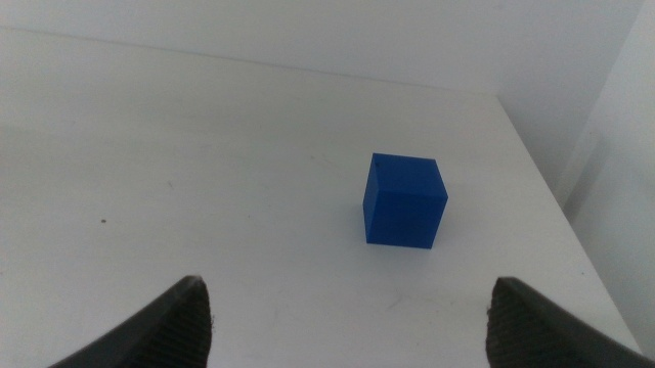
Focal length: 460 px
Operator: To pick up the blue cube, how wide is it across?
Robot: 6.2 cm or so.
